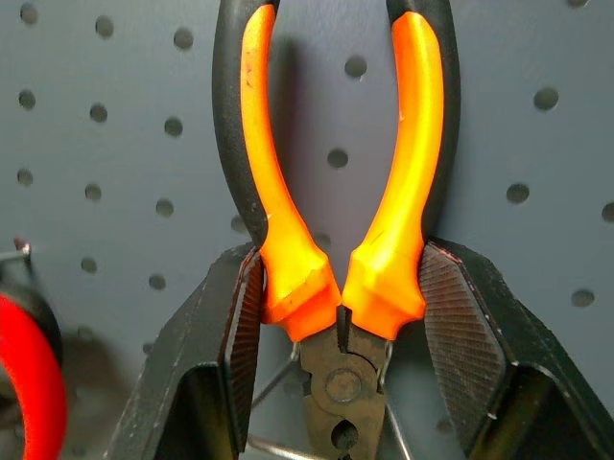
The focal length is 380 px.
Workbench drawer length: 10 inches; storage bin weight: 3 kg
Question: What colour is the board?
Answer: Grey

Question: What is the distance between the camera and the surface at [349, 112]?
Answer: 0.111 meters

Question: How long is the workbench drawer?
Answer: The workbench drawer is 10 inches long.

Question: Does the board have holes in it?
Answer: Yes, the board has many round holes.

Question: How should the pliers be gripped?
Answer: Firmly, by both handles

